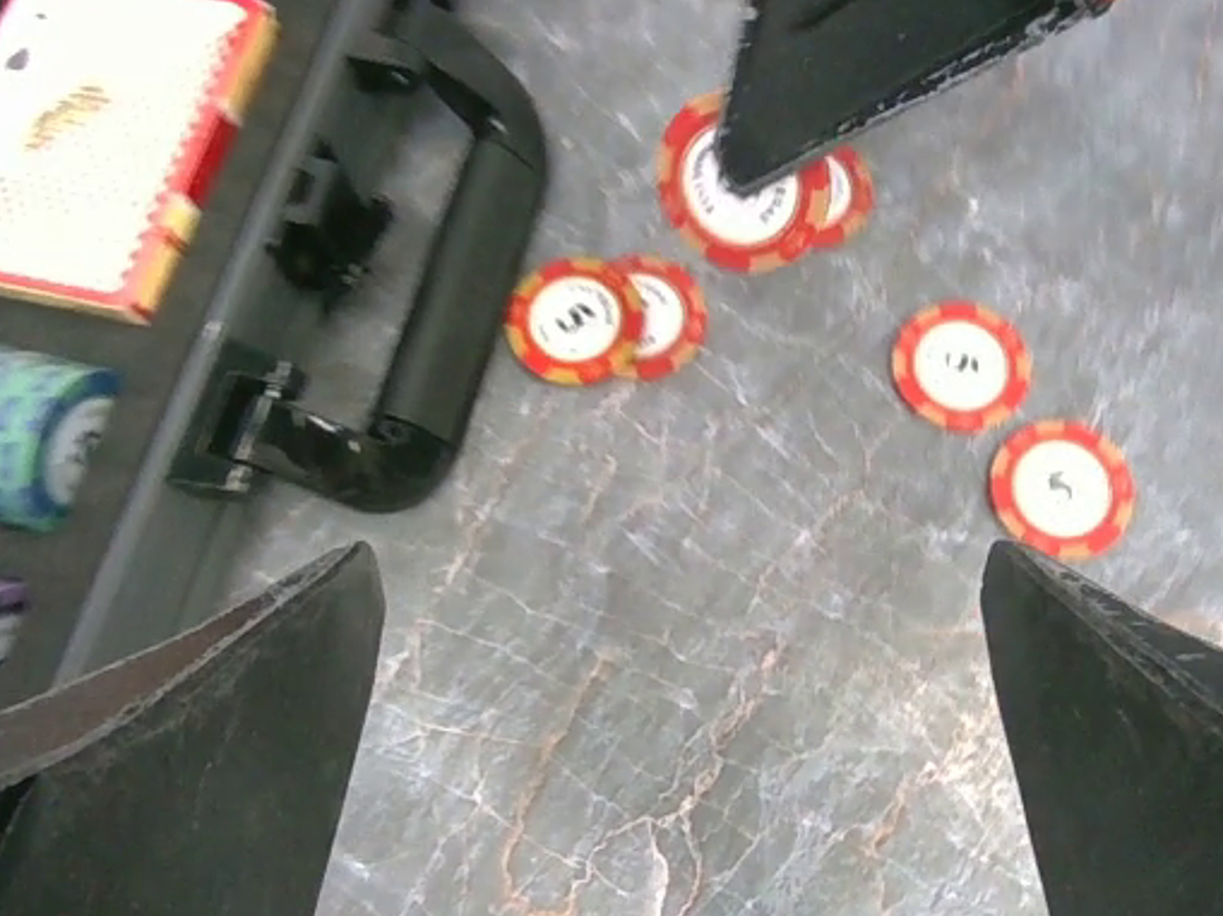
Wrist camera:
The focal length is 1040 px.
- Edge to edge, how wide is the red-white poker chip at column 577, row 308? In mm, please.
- 39mm.
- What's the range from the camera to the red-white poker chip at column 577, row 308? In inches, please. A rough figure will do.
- 12in.
